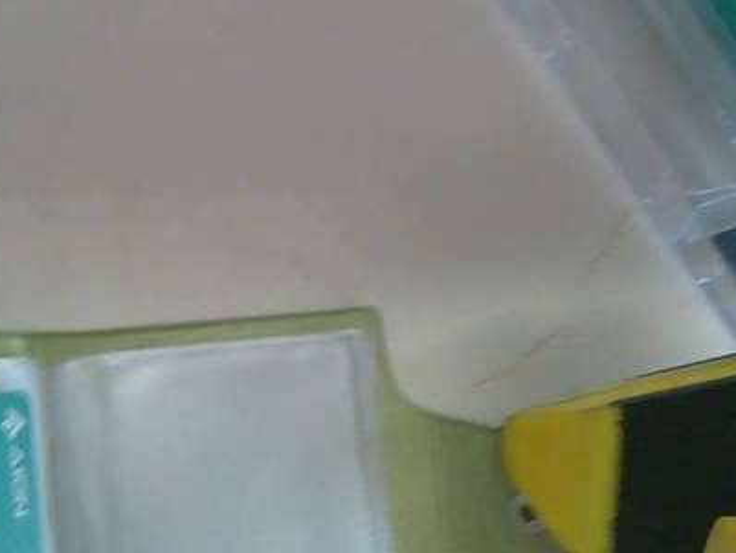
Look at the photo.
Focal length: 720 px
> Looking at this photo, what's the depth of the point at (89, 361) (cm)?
about 14.8 centimetres
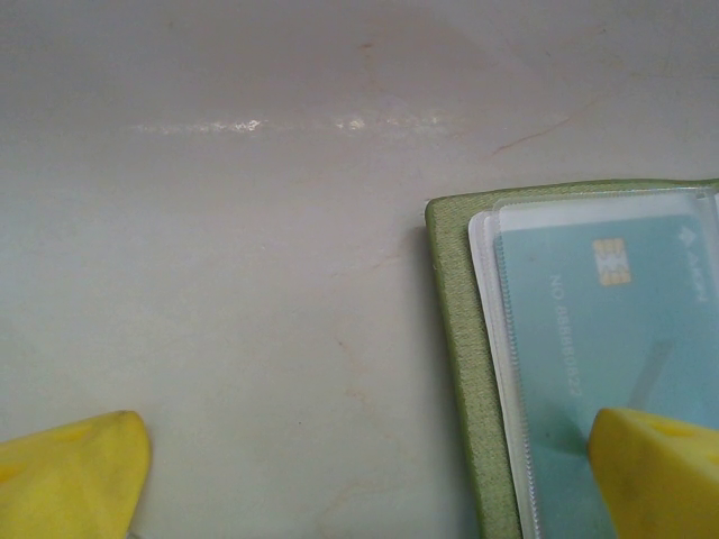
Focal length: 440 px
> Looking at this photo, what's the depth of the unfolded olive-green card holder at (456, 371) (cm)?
about 10.1 centimetres
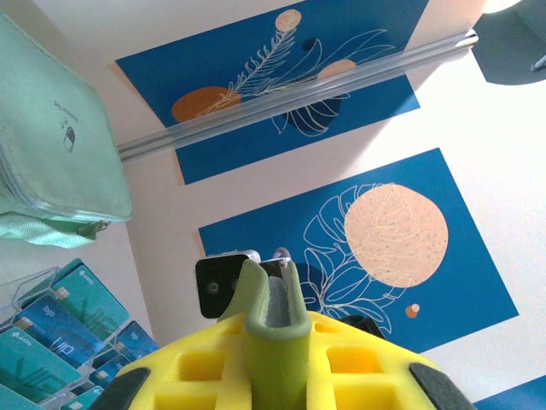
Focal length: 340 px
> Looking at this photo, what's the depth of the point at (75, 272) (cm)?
about 28.9 centimetres
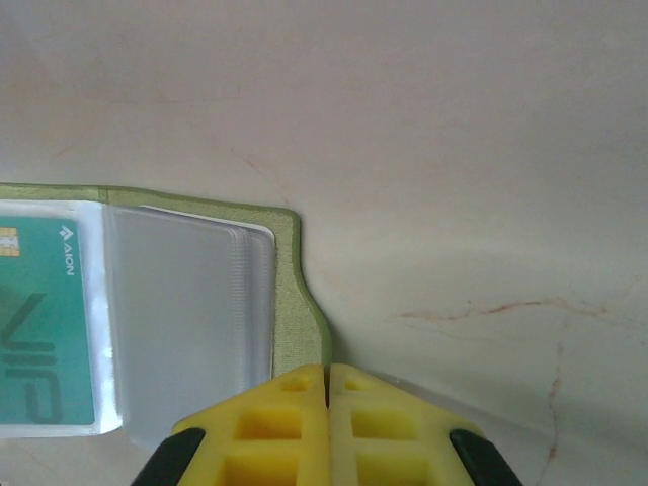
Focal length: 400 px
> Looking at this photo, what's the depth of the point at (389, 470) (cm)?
about 6.0 centimetres
